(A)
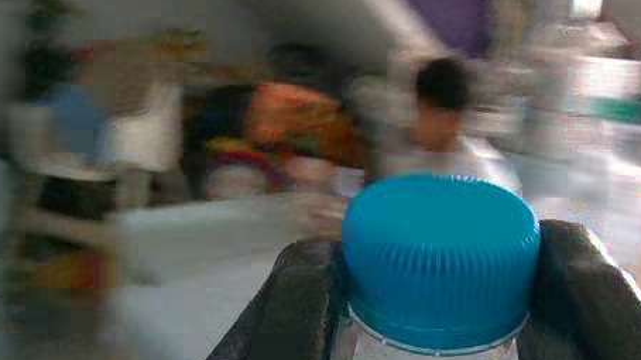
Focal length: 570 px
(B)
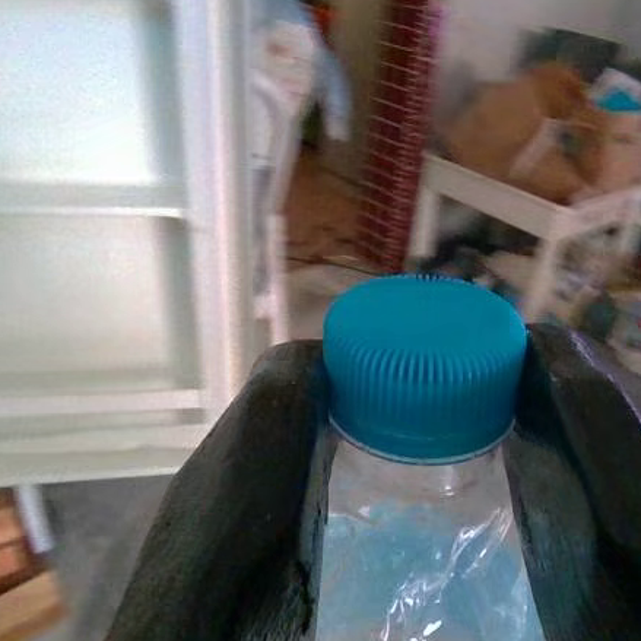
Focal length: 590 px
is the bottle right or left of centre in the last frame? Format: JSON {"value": "right"}
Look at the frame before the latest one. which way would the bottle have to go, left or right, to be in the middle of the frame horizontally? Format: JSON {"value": "left"}
